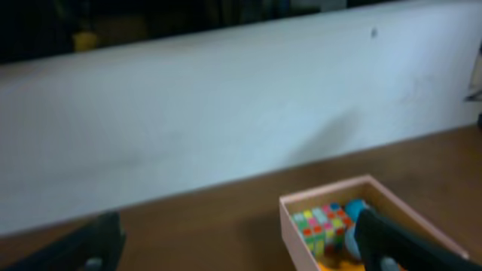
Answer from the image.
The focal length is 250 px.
Input: Where do I need to move, side to side and up and down, to be pointing at the multicoloured cube? [inches] Tell me briefly.
Output: 5.8 inches right and 10.1 inches down, then it's aligned.
Input: Determine the axial distance between the fingertips and the multicoloured cube. [inches] Tell me briefly.
Output: 9.9 inches along the approach axis.
